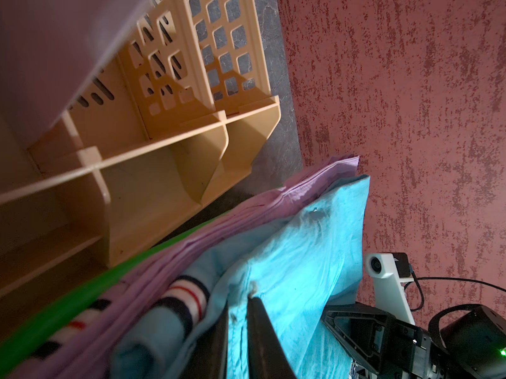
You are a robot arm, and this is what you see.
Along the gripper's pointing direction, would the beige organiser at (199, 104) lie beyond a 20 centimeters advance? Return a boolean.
false
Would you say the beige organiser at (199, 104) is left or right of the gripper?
left
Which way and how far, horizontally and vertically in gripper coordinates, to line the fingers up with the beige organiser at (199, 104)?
left 2.9 centimeters; up 6.8 centimeters
